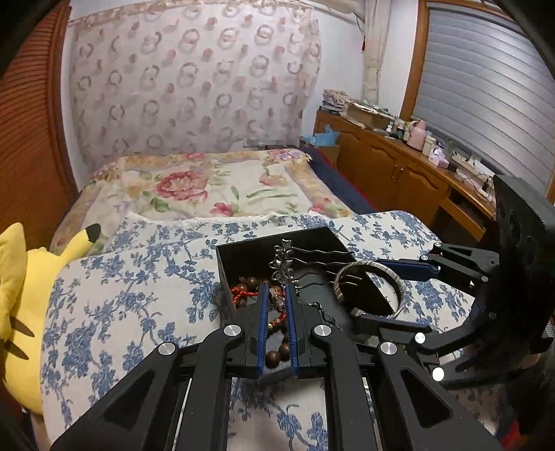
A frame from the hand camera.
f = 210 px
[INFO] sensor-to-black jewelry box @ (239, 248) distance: 21 centimetres.
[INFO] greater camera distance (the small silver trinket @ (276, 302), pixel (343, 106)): Pixel (343, 106).
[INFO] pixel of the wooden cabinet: (392, 163)
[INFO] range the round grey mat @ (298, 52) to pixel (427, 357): Round grey mat not found.
